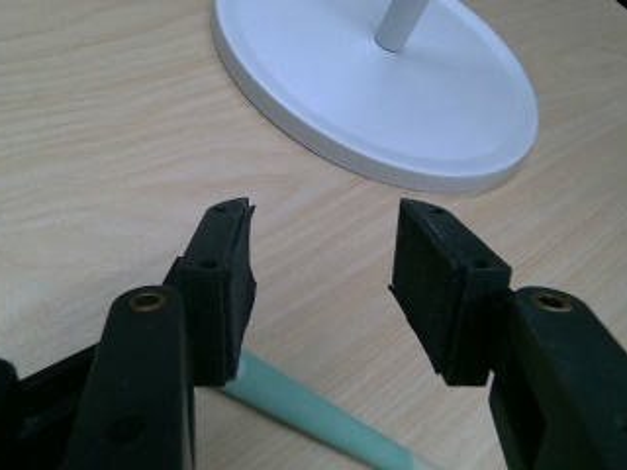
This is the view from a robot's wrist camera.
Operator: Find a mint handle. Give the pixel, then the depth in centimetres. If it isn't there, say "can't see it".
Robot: (322, 420), 13.6 cm
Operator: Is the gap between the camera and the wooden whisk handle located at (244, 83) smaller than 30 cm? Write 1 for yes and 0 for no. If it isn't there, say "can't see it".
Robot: can't see it
